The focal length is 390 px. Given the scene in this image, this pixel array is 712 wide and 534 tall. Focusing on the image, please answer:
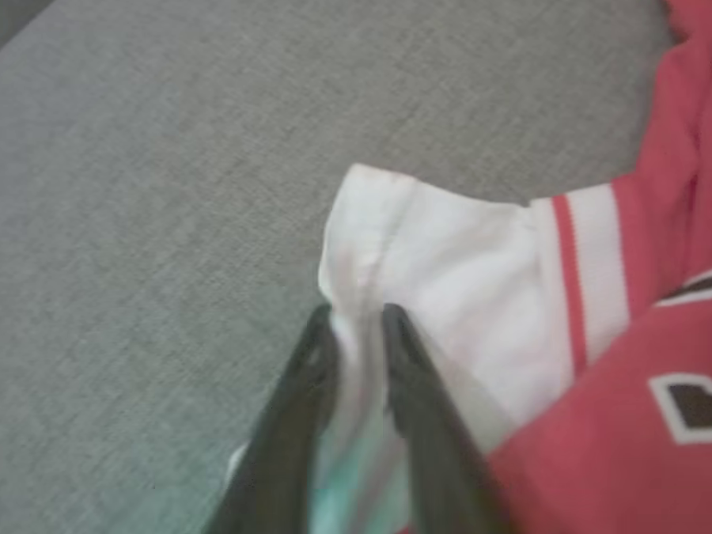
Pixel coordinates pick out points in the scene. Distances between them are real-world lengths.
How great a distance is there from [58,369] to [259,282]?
0.210 ft

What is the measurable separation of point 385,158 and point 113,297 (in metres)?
0.09

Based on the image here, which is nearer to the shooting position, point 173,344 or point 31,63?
point 173,344

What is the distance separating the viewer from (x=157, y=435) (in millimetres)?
102

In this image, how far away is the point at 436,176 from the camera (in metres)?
0.11

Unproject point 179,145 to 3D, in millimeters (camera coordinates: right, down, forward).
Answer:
(-55, -38, 122)

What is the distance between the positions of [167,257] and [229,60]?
6.8 cm

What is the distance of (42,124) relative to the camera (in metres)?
0.13

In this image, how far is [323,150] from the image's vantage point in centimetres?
11.7

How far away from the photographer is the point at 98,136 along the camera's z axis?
0.13 meters

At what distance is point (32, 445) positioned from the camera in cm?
10.4

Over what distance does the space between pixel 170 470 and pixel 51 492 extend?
36mm

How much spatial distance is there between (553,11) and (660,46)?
3.5cm

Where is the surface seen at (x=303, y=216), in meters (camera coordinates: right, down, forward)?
(-0.015, -0.015, 0.113)

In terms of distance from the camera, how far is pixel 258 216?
114mm

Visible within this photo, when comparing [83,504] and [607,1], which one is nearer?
[83,504]

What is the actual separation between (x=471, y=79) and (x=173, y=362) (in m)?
0.12

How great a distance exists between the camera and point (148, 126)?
4.91 inches

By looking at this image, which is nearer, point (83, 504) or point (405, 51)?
point (83, 504)

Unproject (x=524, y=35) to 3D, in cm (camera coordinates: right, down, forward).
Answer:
(5.3, -7.2, 12.1)

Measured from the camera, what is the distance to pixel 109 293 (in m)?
0.11
